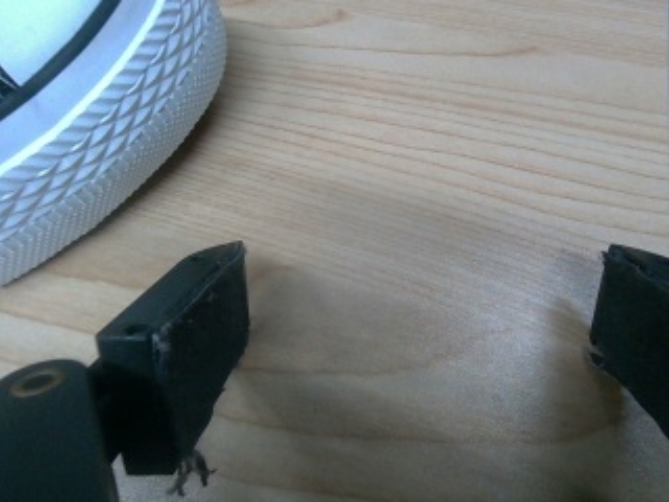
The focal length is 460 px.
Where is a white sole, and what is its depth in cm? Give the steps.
Location: (15, 214)
Opposite edges: (31, 99), (113, 207)
Apparent span = √((113 - 31)² + (207 - 99)²) = 136 px
Actual span ≈ 2.9 cm
Distance = focal length × actual span / apparent span = 460 × 2.9 / 136 = 9.8 cm
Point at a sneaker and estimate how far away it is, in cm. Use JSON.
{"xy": [76, 80], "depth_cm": 9.1}
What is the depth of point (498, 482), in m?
0.090
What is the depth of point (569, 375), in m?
0.100
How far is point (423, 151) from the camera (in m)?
0.130
